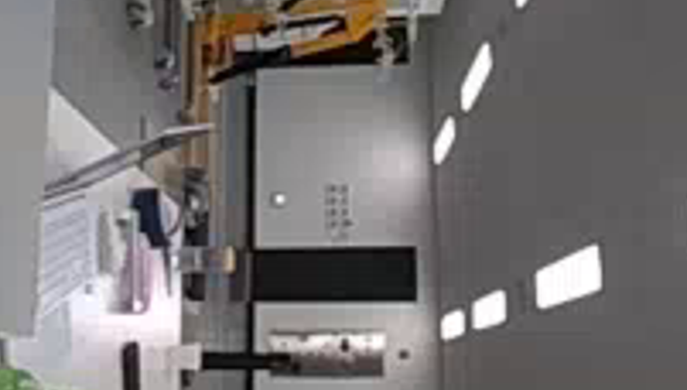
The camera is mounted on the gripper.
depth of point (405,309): 765 cm
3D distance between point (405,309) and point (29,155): 731 cm
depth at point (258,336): 740 cm
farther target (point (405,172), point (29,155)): point (405,172)
